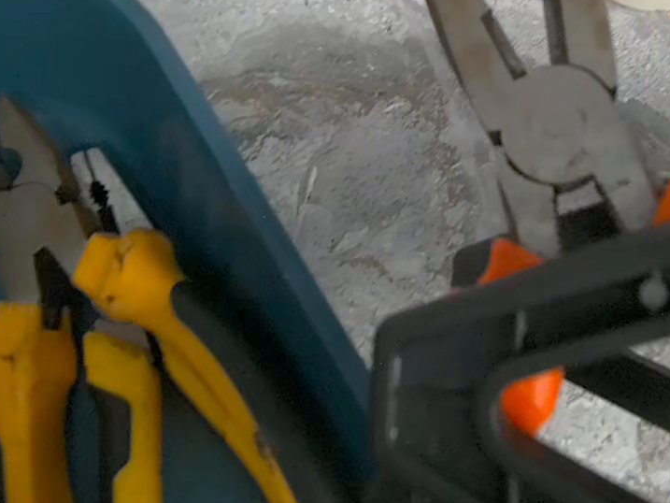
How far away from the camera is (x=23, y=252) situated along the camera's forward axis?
0.195 m

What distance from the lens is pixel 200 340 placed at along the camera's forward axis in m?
0.173

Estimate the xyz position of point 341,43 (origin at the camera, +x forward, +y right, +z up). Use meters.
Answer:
(0.260, 0.003, 0.083)

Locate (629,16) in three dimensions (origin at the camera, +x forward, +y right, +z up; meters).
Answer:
(0.299, 0.157, 0.117)

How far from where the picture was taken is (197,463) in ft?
0.667

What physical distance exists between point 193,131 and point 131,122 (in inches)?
1.96

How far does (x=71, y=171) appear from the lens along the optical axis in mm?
208

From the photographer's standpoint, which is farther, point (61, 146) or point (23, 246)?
point (61, 146)

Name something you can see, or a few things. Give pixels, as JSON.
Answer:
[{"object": "long-nosed grey-jawed pliers", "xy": [558, 122]}]

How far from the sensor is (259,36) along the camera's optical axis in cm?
25.4

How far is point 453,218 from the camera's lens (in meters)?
0.242

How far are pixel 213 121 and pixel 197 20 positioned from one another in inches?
4.06

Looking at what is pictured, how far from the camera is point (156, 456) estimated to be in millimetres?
188

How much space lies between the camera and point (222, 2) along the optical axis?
0.257 meters

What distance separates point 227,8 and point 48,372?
0.140 m

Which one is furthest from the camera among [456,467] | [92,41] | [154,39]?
[92,41]

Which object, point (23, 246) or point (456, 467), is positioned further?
point (23, 246)
